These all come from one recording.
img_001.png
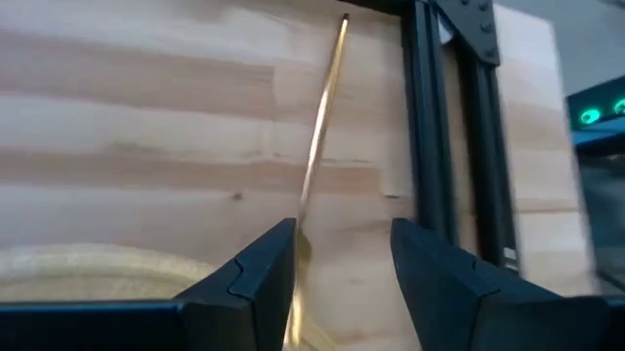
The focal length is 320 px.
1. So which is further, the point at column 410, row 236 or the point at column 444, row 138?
I'd go with the point at column 444, row 138.
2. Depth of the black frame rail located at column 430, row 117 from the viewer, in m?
Its depth is about 0.235 metres.
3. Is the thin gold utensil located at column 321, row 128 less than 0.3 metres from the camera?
Yes
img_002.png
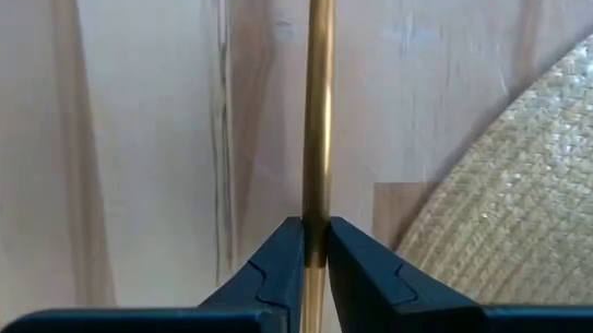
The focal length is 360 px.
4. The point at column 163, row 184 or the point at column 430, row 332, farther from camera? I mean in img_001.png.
The point at column 163, row 184 is further away.
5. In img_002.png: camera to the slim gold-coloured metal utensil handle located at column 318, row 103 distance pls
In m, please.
It's about 0.106 metres away.
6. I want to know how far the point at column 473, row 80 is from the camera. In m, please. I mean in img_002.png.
I'd estimate 0.108 metres.
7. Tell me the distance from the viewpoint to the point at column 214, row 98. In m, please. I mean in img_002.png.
Estimated at 0.110 metres.
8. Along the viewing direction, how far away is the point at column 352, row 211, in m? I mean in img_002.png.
Depth: 0.117 metres.
